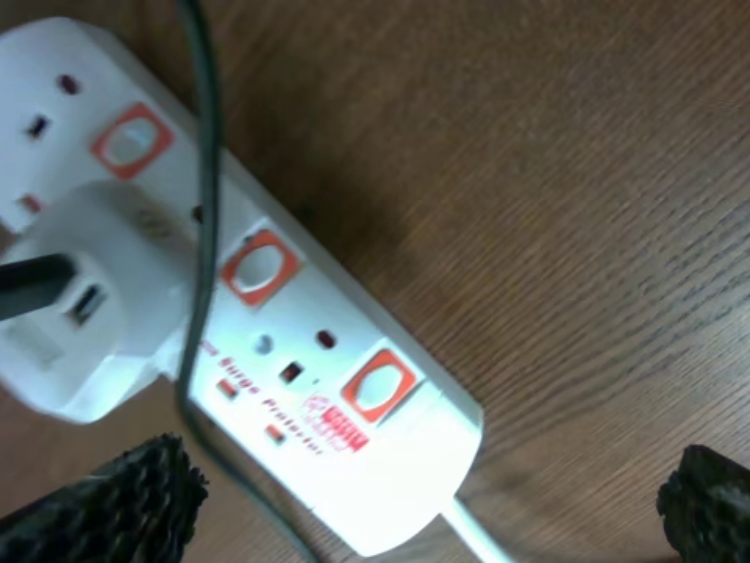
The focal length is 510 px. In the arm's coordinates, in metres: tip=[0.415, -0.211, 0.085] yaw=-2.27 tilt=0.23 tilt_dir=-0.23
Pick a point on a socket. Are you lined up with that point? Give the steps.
Socket: at (300, 352)
Going straight down, the gripper lands at: (464, 318)
Gap right in the image ≈ -0.052 m
Gap up in the image ≈ -0.005 m
Image right, in the arm's axes = (cos(yaw), sin(yaw)) = (cos(-2.27), sin(-2.27)) = (-0.644, -0.765)
Image up, in the arm's axes = (-sin(yaw), cos(yaw)) = (0.765, -0.644)
Move = gap right · image right + gap up · image up = -0.052 · (-0.644, -0.765) + (-0.005) · (0.765, -0.644) = (0.030, 0.043) m
Goal = tip + move = (0.415, -0.211) + (0.030, 0.043) = (0.445, -0.168) m
Length of the move = √(0.030² + 0.043²) = 0.052 m
Lined up (within 0.02 m)? 0.052 ≥ 0.02, so no
